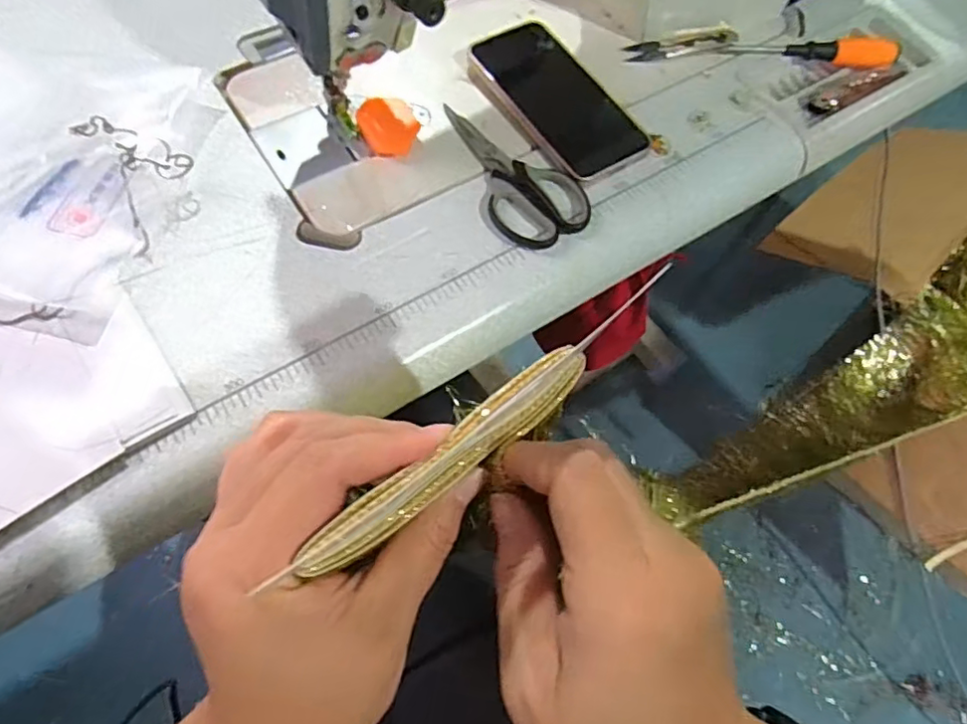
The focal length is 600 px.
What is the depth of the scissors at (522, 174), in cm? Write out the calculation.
Edge pixels: (447, 118), (590, 202)
True size parallel to the image plane ≈ 12.2 cm
Size in pixels = √((590 - 447)² + (202 - 118)²) = 166 px
Distance from the camera = focal length × true size / size in pixels = 600 × 12.2 / 166 = 44.1 cm
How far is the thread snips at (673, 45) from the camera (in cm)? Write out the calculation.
Edge pixels: (627, 56), (738, 35)
True size parallel to the image plane ≈ 9.6 cm
Size in pixels = √((738 - 627)² + (56 - 35)²) = 113 px
Distance from the camera = focal length × true size / size in pixels = 600 × 9.6 / 113 = 51.0 cm
